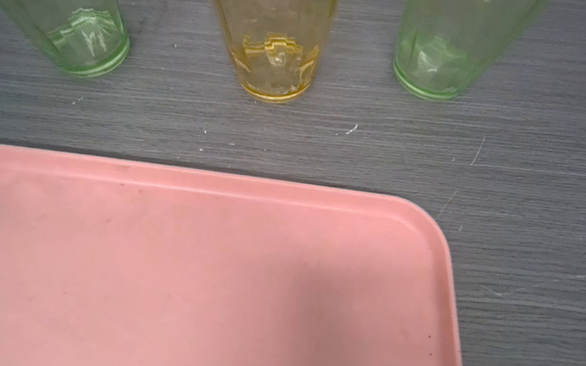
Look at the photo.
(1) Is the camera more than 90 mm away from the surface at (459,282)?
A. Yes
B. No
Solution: A. Yes
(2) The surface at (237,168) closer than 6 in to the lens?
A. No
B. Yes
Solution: A. No
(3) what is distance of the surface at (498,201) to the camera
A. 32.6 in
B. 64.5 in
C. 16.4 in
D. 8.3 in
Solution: D. 8.3 in
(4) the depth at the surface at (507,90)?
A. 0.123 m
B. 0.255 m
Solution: B. 0.255 m
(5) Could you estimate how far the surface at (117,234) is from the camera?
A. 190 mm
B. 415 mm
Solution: A. 190 mm
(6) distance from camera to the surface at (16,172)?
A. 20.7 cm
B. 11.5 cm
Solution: A. 20.7 cm
